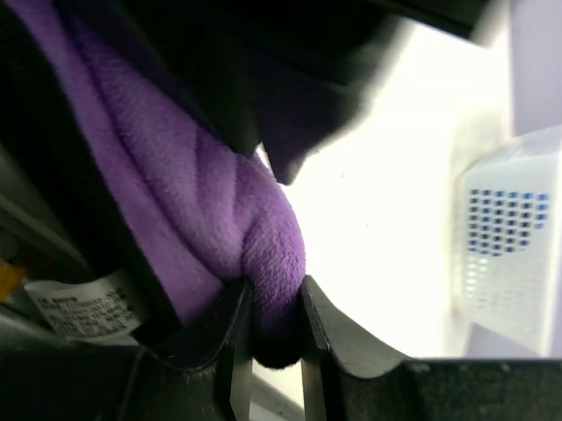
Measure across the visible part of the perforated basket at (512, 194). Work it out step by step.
Physical size ≈ 10.8 cm
Edge pixels: (459, 225), (560, 239)
Size in the image = √((560 − 459)² + (239 − 225)²) = 102 px
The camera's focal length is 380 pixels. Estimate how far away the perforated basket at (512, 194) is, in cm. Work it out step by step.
Distance from the camera = focal length × physical size / size in the image = 380 × 10.8 / 102 = 40.2 cm
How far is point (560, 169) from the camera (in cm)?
36.2
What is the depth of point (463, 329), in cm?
56.7
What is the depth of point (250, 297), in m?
0.128
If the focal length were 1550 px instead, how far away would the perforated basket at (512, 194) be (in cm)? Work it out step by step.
Distance from the camera = focal length × physical size / size in the image = 1550 × 10.8 / 102 = 164.1 cm
